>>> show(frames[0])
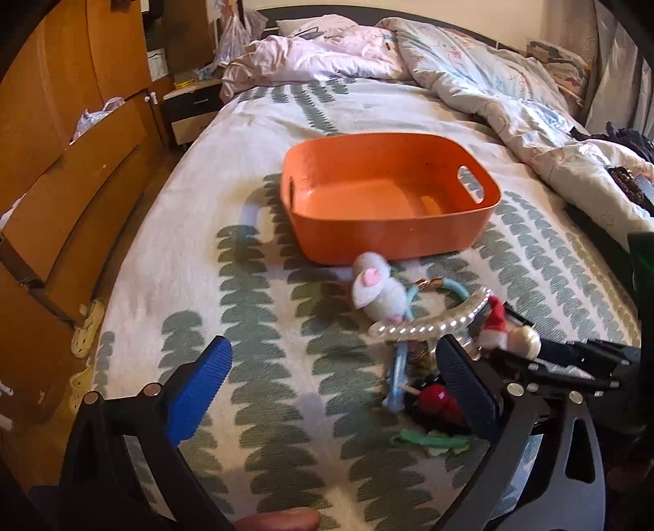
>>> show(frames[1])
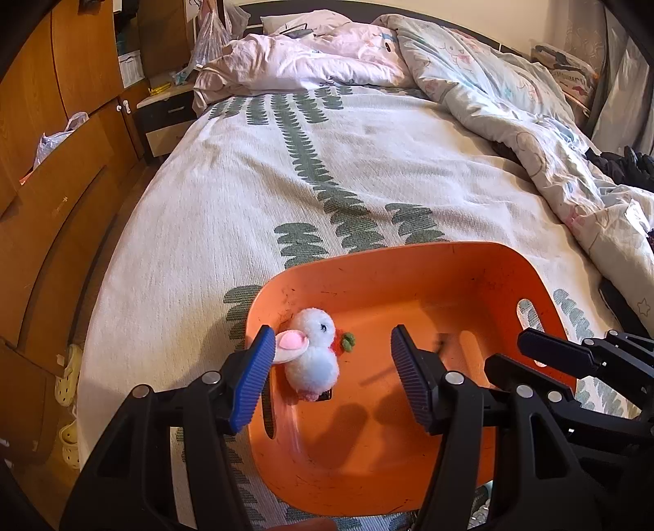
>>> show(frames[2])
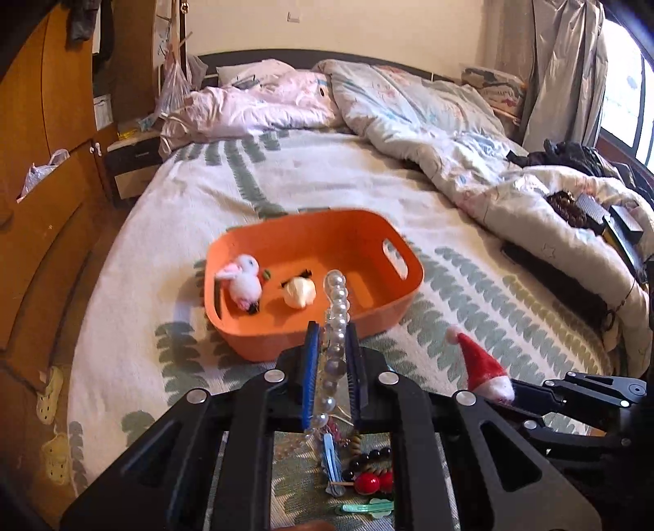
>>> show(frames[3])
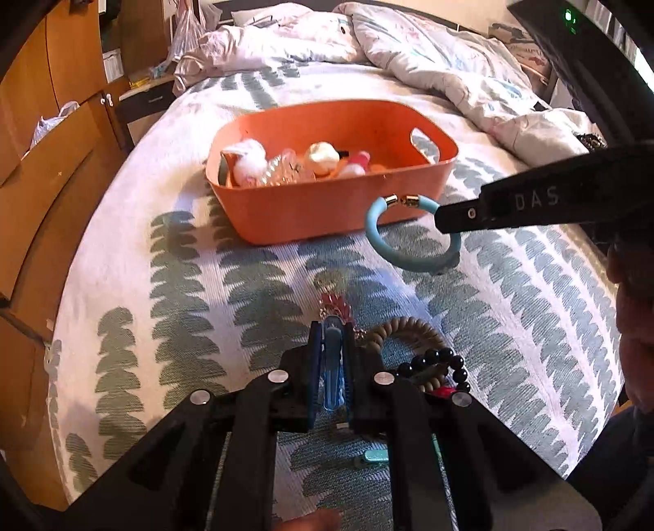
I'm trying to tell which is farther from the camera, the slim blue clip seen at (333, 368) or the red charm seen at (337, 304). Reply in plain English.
Given the slim blue clip seen at (333, 368) and the red charm seen at (337, 304), the farther one from the lens is the red charm.
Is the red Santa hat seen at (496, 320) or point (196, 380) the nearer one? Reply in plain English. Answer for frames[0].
From the camera's viewpoint, the closer of the red Santa hat seen at (496, 320) and point (196, 380) is point (196, 380).
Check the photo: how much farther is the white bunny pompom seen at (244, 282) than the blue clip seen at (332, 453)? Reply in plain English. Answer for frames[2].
The white bunny pompom seen at (244, 282) is farther from the camera than the blue clip seen at (332, 453) by 0.093 m.
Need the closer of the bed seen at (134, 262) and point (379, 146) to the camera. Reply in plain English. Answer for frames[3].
Depth-wise, of the bed seen at (134, 262) and point (379, 146), the nearer is the bed seen at (134, 262).
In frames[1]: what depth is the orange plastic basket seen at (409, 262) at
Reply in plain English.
Judging by eye, the orange plastic basket seen at (409, 262) is 0.168 m from the camera.
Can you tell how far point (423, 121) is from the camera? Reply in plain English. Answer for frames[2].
Point (423, 121) is at a depth of 1.059 m.
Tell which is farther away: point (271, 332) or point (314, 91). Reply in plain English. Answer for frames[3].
Given point (271, 332) and point (314, 91), the farther one from the lens is point (314, 91).
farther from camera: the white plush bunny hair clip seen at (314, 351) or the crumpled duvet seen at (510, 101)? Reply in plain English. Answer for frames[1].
Of the white plush bunny hair clip seen at (314, 351) and the crumpled duvet seen at (510, 101), the one with the larger depth is the crumpled duvet.
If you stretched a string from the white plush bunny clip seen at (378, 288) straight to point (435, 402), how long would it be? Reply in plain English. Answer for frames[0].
Between the white plush bunny clip seen at (378, 288) and point (435, 402), the distance is 0.089 m.
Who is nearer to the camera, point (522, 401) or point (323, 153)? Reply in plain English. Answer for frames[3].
Comparing point (522, 401) with point (323, 153), the nearer to the camera is point (522, 401).
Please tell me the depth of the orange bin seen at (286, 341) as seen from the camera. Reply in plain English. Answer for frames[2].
The orange bin seen at (286, 341) has a depth from the camera of 0.191 m.
